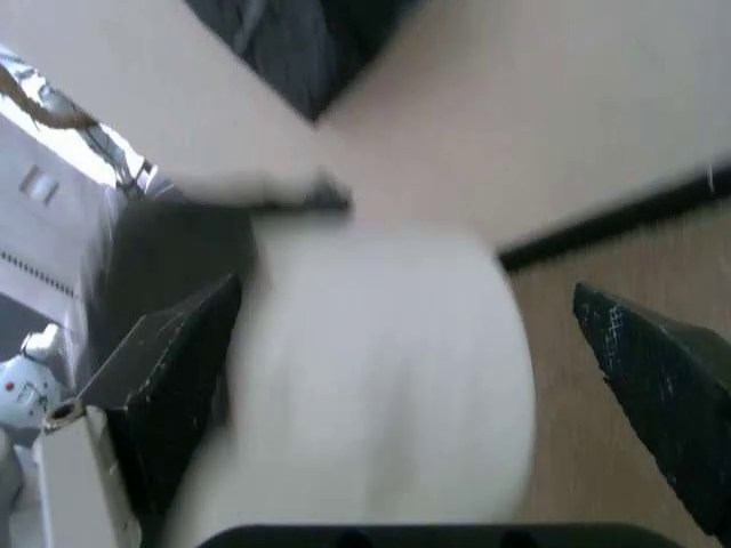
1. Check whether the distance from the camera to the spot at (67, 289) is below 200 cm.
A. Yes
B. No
A
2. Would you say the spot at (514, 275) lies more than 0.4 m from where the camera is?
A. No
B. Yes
B
